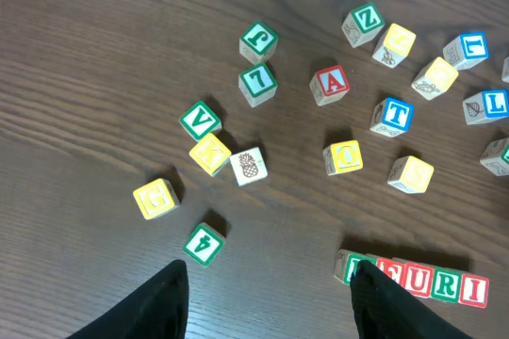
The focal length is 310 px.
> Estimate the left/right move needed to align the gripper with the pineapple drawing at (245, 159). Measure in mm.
Seen from the wrist camera, the pineapple drawing at (245, 159) is offset from the fingertips by 22 mm to the left.
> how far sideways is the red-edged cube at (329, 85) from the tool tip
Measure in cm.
The lateral move that lines the hand up with the red-edged cube at (329, 85) is 6.4 cm to the right.
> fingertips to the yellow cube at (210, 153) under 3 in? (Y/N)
N.
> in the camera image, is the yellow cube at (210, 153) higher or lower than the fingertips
The yellow cube at (210, 153) is higher in the camera image.
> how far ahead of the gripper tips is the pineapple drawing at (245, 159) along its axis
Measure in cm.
Ignoring sideways offset, the pineapple drawing at (245, 159) is ahead of the fingertips along the gripper's pointing direction by 20.2 cm.
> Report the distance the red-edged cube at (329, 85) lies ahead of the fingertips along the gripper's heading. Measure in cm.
Along where the gripper points, the separation between its tips and the red-edged cube at (329, 85) is 25.2 cm.
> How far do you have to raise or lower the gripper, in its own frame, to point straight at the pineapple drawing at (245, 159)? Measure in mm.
The TCP, moving up or down in the gripper frame to center on the pineapple drawing at (245, 159), needs to go 50 mm down.
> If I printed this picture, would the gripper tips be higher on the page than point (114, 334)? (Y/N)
Y.
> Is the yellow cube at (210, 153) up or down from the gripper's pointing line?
To aim directly at the yellow cube at (210, 153), the end effector must shift, in its own frame, down.
